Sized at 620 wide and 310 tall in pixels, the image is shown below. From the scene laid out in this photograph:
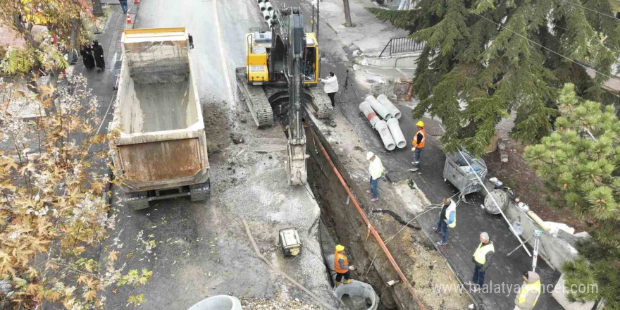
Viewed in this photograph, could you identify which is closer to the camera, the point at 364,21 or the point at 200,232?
the point at 200,232

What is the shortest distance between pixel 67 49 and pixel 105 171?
379 cm

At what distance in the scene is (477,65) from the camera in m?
12.4

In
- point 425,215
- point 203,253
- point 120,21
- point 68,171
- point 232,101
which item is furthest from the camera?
point 120,21

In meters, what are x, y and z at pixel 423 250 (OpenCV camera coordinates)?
(2.86, 2.41, 11.38)

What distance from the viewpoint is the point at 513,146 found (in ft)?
49.4

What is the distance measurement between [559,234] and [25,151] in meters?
10.9

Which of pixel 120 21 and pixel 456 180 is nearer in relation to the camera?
pixel 456 180

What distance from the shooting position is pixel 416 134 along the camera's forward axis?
523 inches

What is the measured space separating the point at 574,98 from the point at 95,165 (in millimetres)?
11950

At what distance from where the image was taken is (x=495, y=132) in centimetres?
1249

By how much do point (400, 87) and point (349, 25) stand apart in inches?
293

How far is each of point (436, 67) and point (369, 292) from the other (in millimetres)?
7216

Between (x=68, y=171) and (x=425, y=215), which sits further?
(x=425, y=215)

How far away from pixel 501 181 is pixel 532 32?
4289 millimetres

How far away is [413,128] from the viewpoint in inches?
632

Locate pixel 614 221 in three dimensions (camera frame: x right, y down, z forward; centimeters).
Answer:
(428, 94, 632)

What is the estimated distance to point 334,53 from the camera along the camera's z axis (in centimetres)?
2122

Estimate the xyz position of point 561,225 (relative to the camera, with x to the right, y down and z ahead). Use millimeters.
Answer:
(6116, 1702, 10930)

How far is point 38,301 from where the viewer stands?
605 centimetres

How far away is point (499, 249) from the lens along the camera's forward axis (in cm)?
1139

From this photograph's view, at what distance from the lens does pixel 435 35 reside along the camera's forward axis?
12.2 metres

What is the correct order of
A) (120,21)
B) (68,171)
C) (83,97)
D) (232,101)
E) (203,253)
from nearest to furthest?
(68,171) < (83,97) < (203,253) < (232,101) < (120,21)
